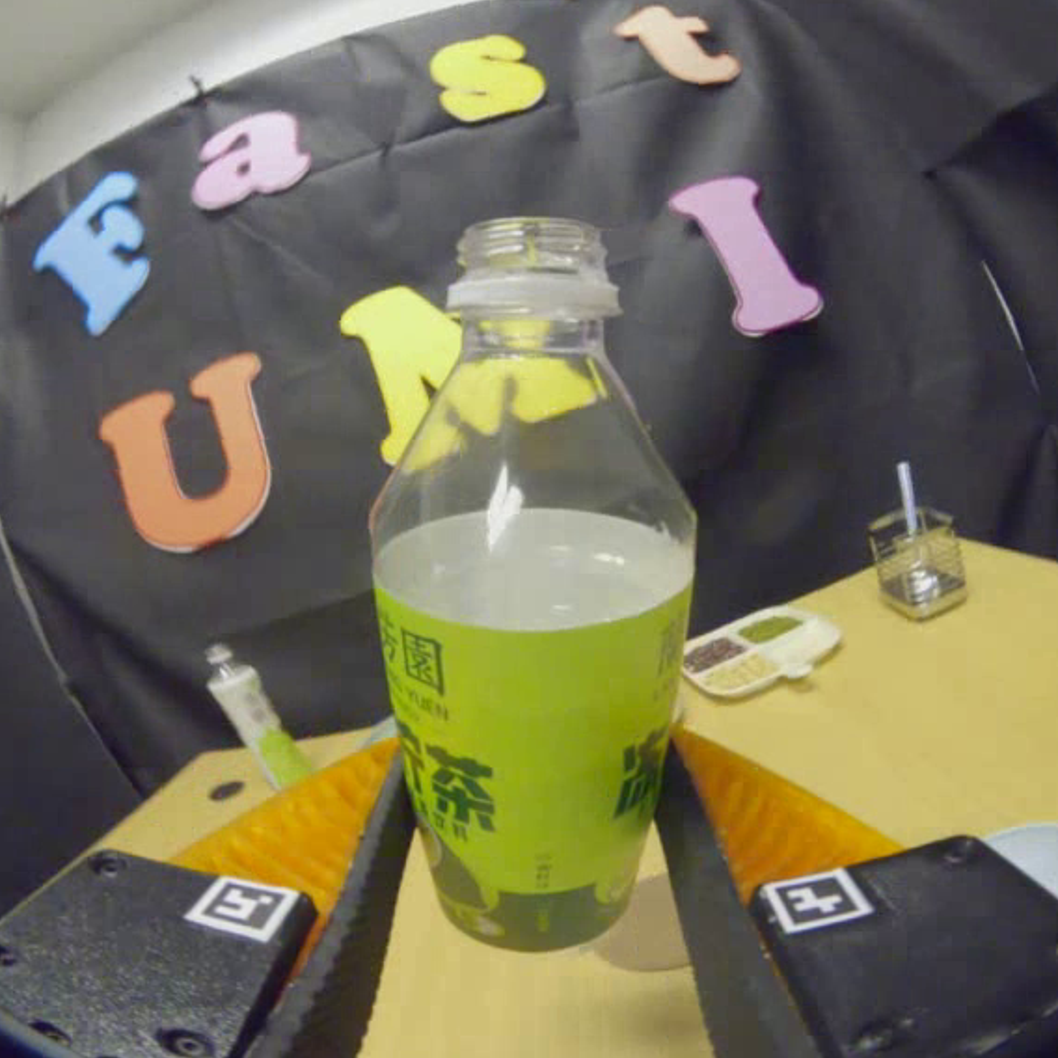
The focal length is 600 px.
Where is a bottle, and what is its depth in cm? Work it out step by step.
Pixel: (531, 515)
Endpoints: (375, 583), (690, 583)
Span in the image = 690 − 375 = 315 px
True span ≈ 5.7 cm
Distance from the camera = focal length × true span / span in the image = 600 × 5.7 / 315 = 10.9 cm
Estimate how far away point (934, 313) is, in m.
0.80
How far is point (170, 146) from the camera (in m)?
0.82
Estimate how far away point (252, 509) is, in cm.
83.1
